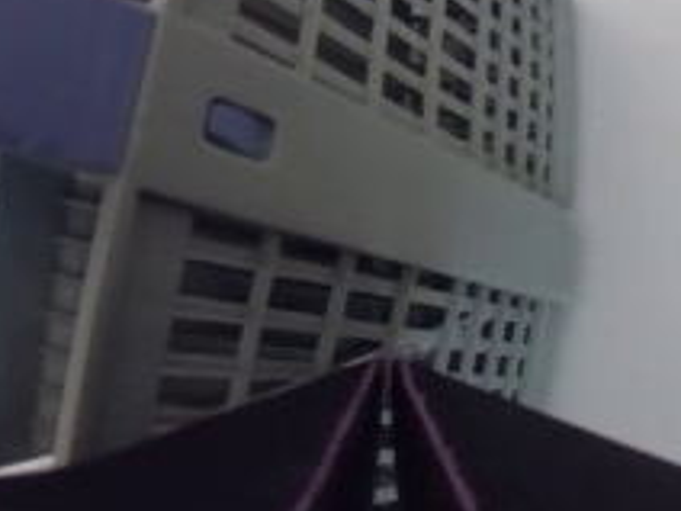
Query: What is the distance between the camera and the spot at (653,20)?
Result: Somewhere near 15.7 cm.
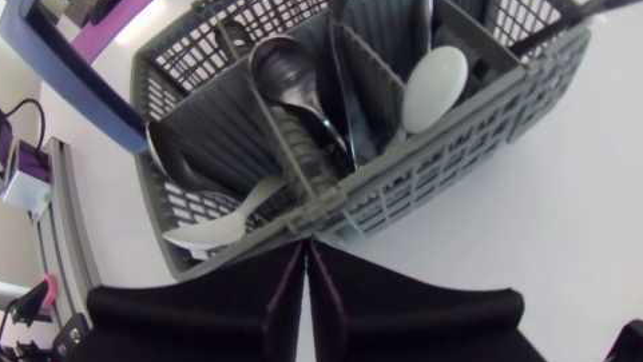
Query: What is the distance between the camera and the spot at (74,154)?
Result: Somewhere near 33.4 cm.
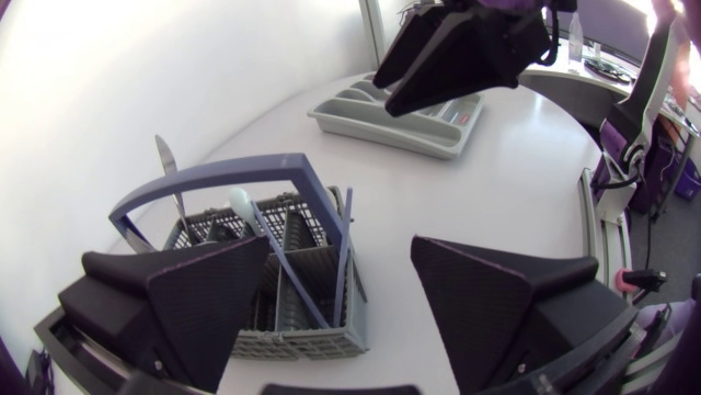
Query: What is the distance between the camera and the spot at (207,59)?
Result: Somewhere near 59.1 cm.
